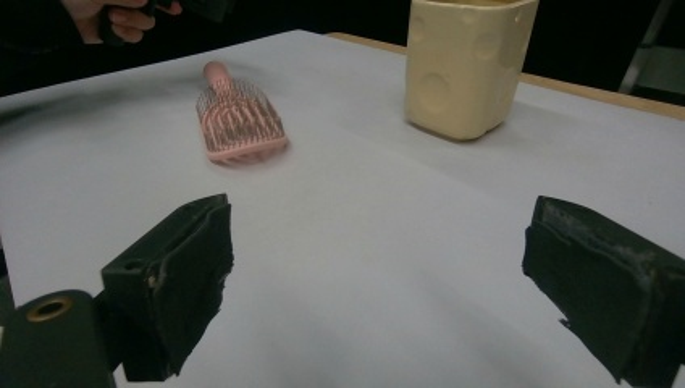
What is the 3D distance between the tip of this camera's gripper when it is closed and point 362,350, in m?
0.084

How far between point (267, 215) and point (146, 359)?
0.179m

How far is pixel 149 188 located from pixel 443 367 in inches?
9.62

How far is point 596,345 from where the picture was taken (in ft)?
0.233

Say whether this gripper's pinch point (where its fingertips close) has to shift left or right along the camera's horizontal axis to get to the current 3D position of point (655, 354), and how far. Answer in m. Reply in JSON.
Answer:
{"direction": "right", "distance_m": 0.045}

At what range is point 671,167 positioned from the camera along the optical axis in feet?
0.887

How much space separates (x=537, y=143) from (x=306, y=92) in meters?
0.254

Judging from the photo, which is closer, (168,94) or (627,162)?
(627,162)

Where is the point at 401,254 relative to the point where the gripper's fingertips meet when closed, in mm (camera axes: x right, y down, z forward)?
(27, 30, 97)

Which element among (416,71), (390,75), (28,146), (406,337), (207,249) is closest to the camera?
(207,249)

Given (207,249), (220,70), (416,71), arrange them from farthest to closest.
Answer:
(220,70) → (416,71) → (207,249)

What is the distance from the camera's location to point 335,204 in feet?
0.822

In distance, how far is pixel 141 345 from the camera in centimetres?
6.4

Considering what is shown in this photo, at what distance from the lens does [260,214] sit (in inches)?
9.65

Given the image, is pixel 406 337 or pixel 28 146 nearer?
pixel 406 337

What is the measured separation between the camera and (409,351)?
161 millimetres

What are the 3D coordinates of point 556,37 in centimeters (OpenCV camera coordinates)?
(95.8, -69.4, 155.6)

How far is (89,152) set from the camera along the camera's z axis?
0.325m

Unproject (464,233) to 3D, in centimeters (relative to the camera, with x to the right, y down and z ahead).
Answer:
(7.7, 2.5, 22.2)

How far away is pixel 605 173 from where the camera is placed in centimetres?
26.8

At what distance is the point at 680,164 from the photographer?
0.898ft

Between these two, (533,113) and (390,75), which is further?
(390,75)

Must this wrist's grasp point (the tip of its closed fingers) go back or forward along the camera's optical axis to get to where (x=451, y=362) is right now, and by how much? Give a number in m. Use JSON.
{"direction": "forward", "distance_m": 0.044}

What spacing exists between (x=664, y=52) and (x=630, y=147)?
1454 millimetres

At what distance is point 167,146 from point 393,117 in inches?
8.73

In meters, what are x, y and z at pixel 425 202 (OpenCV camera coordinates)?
(0.059, 0.007, 0.248)

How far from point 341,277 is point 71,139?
0.325 m
